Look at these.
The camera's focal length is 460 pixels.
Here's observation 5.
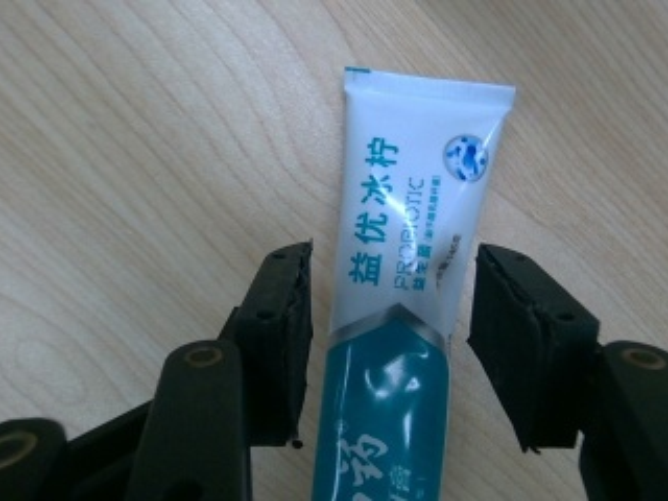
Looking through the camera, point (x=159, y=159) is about 5.3 in away.
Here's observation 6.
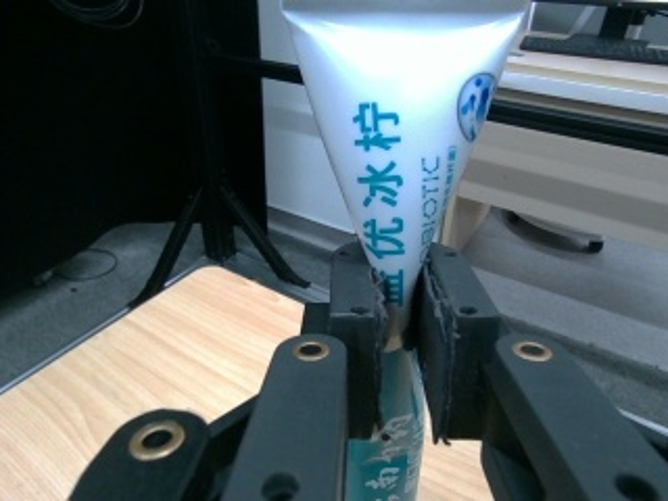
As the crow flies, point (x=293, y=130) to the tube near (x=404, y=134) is 59.7 in.
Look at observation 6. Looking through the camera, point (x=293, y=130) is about 60.4 in away.
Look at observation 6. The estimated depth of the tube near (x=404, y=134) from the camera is 2.9 in.
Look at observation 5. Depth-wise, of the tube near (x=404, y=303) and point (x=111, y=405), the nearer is the tube near (x=404, y=303).
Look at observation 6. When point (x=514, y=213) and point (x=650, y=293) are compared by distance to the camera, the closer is point (x=650, y=293).
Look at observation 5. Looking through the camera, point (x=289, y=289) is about 3.2 in away.
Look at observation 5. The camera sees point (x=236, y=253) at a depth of 5.3 in.
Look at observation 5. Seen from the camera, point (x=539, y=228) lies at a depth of 5.3 in.
